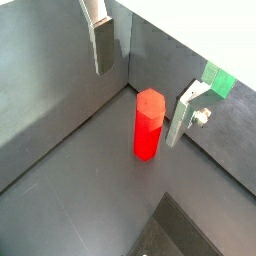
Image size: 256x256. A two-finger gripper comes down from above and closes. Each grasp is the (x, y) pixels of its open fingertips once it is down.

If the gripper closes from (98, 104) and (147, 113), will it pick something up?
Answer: No

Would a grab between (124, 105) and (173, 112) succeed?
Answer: Yes

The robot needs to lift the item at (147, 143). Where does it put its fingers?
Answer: [[129, 114], [168, 124]]

